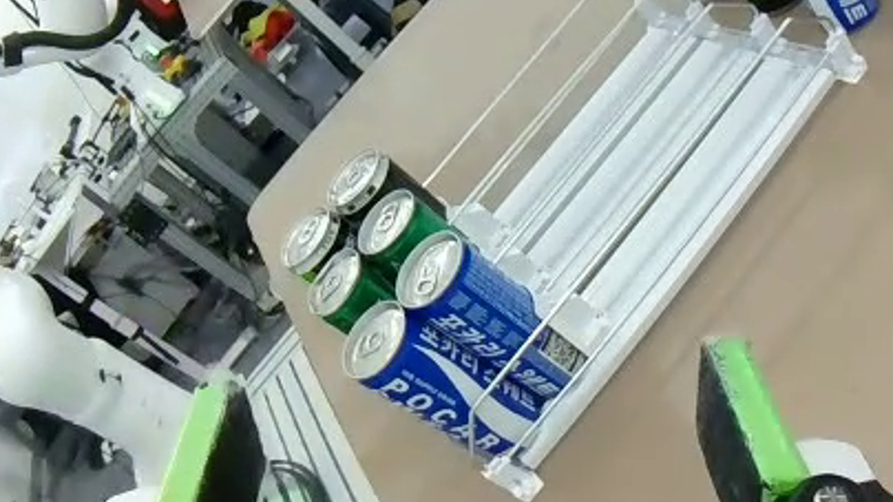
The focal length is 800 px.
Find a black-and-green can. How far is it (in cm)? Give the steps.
Position in the image: (403, 220)
Edge pixels: (365, 259), (426, 204)
Size in the image = √((426 − 365)² + (259 − 204)²) = 82 px
Actual size ≈ 5.4 cm
Distance from the camera = focal length × actual size / size in the image = 800 × 5.4 / 82 = 52.7 cm
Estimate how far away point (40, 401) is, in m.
0.757
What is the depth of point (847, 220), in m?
0.471
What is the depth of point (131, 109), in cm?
254.8
